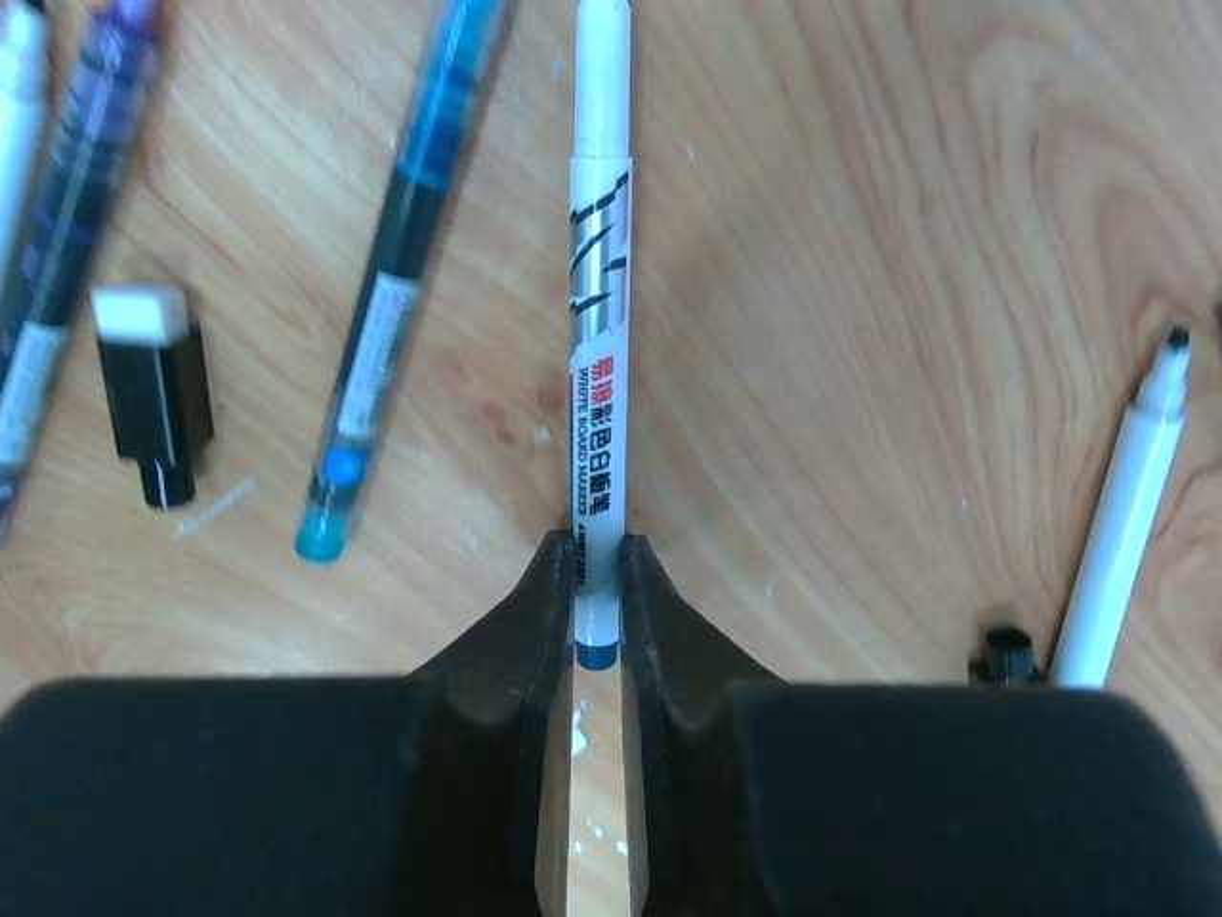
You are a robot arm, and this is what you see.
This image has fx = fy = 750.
<question>Checking: how far is the white pen from my camera right now?</question>
<answer>12.2 centimetres</answer>
<question>Actual length of the black cap, please.</question>
<answer>4.2 centimetres</answer>
<question>Tell me the distance between the white pen seen at column 602, row 287 and the black cap seen at column 151, row 392.</question>
<answer>8.0 centimetres</answer>
